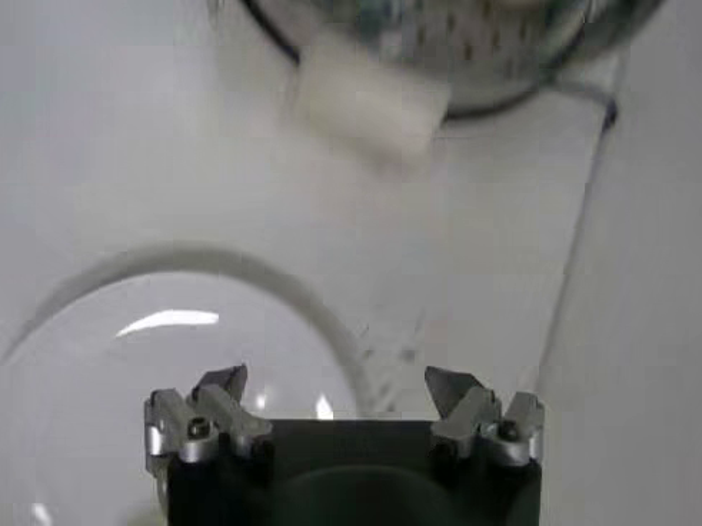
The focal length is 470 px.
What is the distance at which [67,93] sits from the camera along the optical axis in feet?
1.245

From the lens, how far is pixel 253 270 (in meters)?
0.421

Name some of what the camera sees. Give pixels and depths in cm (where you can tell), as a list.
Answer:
- plate (110,372): 38.2 cm
- steamer handle (368,105)

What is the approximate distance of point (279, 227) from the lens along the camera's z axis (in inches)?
16.87

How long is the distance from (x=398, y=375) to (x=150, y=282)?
0.246 m

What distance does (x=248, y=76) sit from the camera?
0.423m

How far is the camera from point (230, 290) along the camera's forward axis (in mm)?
400

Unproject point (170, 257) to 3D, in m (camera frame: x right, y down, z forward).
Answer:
(-0.159, -0.004, 0.401)

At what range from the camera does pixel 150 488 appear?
393 mm

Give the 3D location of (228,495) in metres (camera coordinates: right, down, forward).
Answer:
(-0.034, 0.063, 0.124)

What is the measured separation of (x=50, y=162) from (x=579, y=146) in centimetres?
52.3

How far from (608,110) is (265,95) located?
377 millimetres

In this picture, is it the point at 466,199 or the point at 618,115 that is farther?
the point at 618,115

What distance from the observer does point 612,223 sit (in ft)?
1.741

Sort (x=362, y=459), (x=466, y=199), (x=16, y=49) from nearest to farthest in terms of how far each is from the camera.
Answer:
(x=362, y=459), (x=16, y=49), (x=466, y=199)

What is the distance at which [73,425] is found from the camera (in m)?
0.374

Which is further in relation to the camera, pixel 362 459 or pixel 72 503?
pixel 72 503

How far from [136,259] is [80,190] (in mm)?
74
